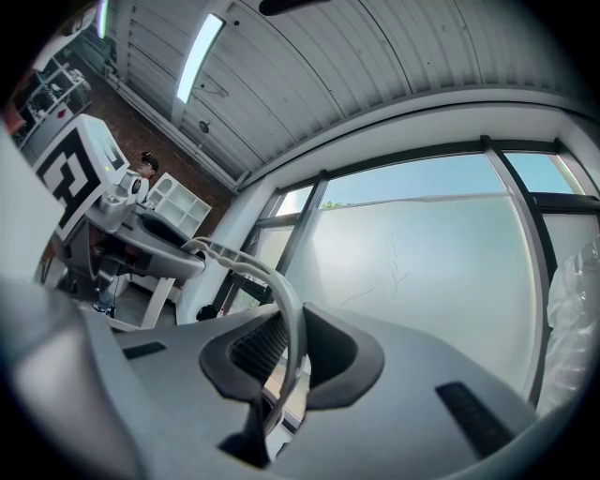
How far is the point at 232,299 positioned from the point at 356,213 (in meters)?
1.687

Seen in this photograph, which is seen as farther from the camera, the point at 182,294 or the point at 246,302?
the point at 182,294

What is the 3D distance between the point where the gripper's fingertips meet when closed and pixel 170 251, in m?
0.124

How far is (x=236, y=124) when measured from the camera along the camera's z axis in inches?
63.56

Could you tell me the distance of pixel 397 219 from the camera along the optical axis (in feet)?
2.685

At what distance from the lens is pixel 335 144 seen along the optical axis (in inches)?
48.91

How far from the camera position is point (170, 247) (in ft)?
0.369

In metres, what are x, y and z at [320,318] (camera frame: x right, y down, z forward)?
(0.013, 0.053, 0.083)

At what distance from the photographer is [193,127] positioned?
1.745 meters

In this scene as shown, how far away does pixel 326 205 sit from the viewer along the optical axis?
136.8 cm

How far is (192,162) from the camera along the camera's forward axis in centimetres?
209.2

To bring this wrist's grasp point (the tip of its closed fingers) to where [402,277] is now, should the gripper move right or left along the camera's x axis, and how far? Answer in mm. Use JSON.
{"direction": "right", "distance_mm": 555}

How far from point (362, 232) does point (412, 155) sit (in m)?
0.873

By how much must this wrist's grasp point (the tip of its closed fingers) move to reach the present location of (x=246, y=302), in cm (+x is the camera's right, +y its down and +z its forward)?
(-55.2, 65.0, 125.4)

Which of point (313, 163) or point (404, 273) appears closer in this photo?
point (404, 273)

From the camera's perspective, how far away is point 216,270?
5.125 ft

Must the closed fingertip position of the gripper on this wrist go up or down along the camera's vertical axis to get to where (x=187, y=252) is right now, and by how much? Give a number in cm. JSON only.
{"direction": "up", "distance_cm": 3.4}

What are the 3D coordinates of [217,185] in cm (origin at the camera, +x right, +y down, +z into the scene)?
(-161.6, -100.8, 250.8)

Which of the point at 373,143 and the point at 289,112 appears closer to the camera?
the point at 373,143

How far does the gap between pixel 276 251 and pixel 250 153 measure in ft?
5.641

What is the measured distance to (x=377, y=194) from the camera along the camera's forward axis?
40.81 inches

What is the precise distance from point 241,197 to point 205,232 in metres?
0.937

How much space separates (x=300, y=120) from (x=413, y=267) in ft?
5.935

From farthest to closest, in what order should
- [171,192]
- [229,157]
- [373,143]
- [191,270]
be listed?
[229,157] → [171,192] → [373,143] → [191,270]

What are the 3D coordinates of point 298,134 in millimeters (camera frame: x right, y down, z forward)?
(-7, -1289, 1579)

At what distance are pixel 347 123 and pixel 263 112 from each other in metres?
1.047

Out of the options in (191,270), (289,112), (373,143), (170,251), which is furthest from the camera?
(289,112)
